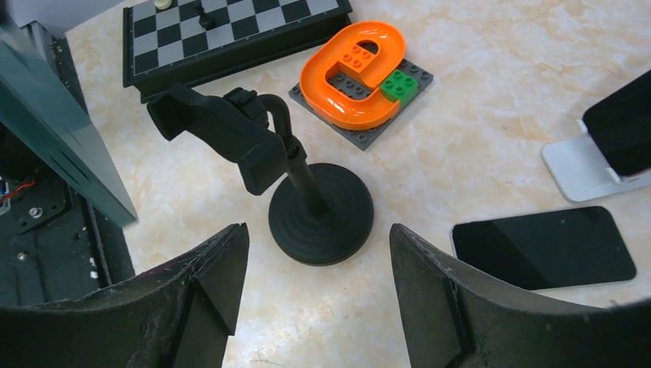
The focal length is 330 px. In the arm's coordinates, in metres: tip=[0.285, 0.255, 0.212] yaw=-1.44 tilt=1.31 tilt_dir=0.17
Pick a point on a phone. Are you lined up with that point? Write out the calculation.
Phone: at (559, 248)
Spot straight below the gripper: (348, 292)
Gap right in the image ≈ 0.198 m
Gap up in the image ≈ 0.032 m
Image right, in the arm's axes = (cos(yaw), sin(yaw)) = (cos(-1.44), sin(-1.44)) = (0.130, -0.991)
Image up, in the arm's axes = (-sin(yaw), cos(yaw)) = (0.991, 0.130)
Move = gap right × image right + gap up × image up = 0.198 × (0.130, -0.991) + 0.032 × (0.991, 0.130) = (0.057, -0.192) m
Target = tip + move = (0.285, 0.255) + (0.057, -0.192) = (0.342, 0.063) m
Length of the move = √(0.057² + (-0.192)²) = 0.200 m
Lined up (within 0.02 m)? 0.200 ≥ 0.02, so no
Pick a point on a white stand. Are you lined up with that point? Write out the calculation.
White stand: at (589, 180)
Spot straight below the gripper: (348, 292)
Gap right in the image ≈ 0.242 m
Gap up in the image ≈ 0.097 m
Image right, in the arm's axes = (cos(yaw), sin(yaw)) = (cos(-1.44), sin(-1.44)) = (0.130, -0.991)
Image up, in the arm's axes = (-sin(yaw), cos(yaw)) = (0.991, 0.130)
Move = gap right × image right + gap up × image up = 0.242 × (0.130, -0.991) + 0.097 × (0.991, 0.130) = (0.128, -0.227) m
Target = tip + move = (0.285, 0.255) + (0.128, -0.227) = (0.413, 0.028) m
Length of the move = √(0.128² + (-0.227)²) = 0.261 m
Lined up (within 0.02 m)? 0.261 ≥ 0.02, so no
